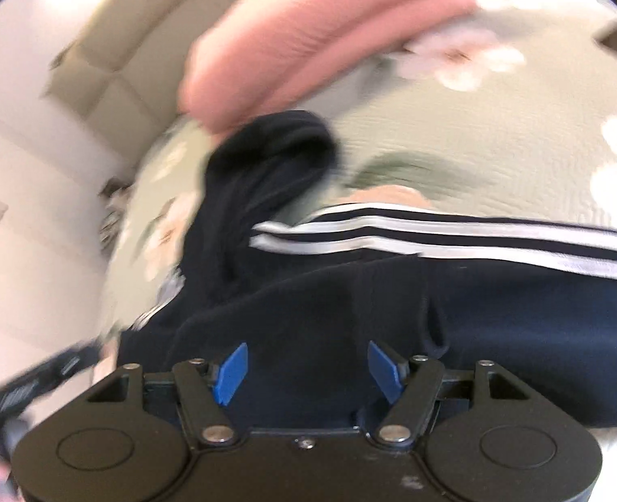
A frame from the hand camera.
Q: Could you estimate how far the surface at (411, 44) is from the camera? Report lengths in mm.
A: 399 mm
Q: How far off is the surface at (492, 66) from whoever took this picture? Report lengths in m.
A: 0.294 m
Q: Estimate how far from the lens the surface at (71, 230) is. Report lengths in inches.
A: 48.4 in
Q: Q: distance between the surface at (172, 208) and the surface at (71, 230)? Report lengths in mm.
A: 1120 mm
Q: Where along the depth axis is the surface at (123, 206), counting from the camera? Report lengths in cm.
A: 115.9 cm
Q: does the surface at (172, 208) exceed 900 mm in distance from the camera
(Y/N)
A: N
